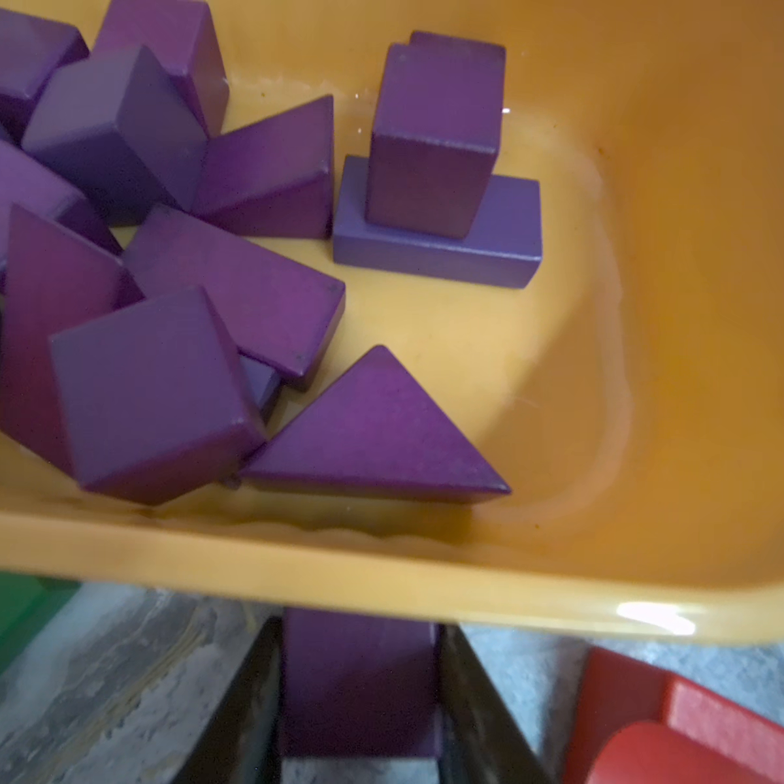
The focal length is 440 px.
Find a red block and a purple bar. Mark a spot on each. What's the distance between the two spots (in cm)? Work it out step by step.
Red block: pixel (628, 692), depth ≈ 9.1 cm
Purple bar: pixel (359, 665), depth ≈ 7.9 cm
Difference across the image ≈ 5.7 cm
Depth difference = 9.1 - 7.9 = 1.2 cm
Distance = √(difference across the image² + depth difference²) = √(5.7² + 1.2²) = 5.8 cm
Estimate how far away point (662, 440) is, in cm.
11.2
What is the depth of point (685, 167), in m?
0.121
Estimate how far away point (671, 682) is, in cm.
8.4
